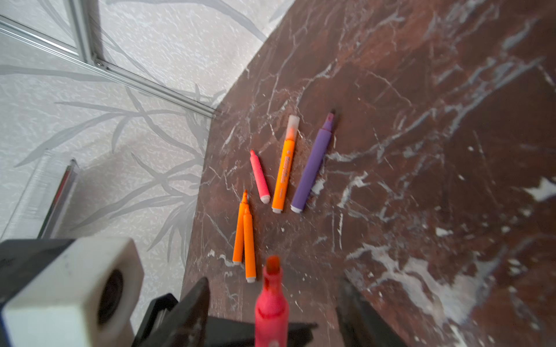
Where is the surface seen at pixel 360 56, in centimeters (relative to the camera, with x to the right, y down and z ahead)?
(10.2, -12.6, 22.1)

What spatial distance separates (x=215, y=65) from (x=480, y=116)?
0.64 meters

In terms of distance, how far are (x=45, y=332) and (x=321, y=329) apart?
200 millimetres

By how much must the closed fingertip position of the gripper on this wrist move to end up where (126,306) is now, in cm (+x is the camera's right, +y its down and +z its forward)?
(-5.8, 0.0, -1.4)

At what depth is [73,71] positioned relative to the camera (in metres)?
0.60

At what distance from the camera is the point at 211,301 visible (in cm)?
40.3

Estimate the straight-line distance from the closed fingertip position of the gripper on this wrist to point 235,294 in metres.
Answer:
0.28

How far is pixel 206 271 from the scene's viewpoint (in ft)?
1.52

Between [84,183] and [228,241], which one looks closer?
[228,241]

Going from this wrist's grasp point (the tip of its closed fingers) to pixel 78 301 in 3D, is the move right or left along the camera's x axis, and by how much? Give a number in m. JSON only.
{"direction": "left", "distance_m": 0.055}

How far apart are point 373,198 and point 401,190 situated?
0.078ft

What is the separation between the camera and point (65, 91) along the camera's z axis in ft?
1.90

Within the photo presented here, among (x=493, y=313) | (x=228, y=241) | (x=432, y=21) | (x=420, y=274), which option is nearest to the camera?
(x=493, y=313)

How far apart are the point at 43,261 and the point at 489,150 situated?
0.22m

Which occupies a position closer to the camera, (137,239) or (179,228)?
(137,239)

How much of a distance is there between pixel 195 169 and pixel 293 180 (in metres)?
0.58

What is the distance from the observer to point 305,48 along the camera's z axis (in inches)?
12.51

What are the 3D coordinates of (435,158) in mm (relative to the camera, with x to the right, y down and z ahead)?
(121, -11, 143)

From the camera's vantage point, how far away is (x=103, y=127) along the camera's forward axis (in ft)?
2.02

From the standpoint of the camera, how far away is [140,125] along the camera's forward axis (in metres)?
0.68

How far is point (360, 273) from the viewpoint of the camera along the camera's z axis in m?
0.17

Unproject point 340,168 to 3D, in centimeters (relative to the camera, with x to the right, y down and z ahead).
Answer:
(7.5, -0.6, 21.1)

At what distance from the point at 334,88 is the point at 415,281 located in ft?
0.67

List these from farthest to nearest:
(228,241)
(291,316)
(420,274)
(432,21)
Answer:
(228,241) > (291,316) > (432,21) > (420,274)

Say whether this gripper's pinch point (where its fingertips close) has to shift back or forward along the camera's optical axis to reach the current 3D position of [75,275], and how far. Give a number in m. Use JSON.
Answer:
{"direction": "back", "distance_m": 0.032}

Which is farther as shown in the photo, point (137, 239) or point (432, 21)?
point (137, 239)

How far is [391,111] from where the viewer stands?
0.18m
